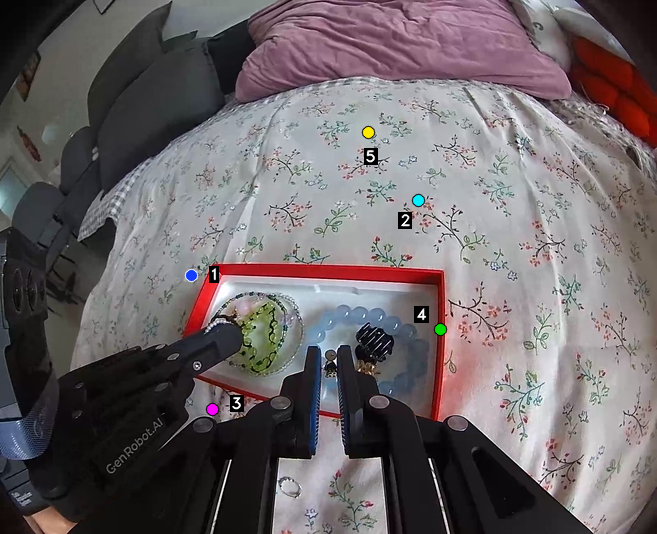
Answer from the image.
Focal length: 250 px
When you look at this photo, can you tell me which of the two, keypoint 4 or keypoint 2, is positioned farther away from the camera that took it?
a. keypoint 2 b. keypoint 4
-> a
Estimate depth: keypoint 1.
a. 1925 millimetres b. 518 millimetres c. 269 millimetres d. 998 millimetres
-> c
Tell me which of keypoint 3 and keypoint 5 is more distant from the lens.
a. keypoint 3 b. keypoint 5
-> b
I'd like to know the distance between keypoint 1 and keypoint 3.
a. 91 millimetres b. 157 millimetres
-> b
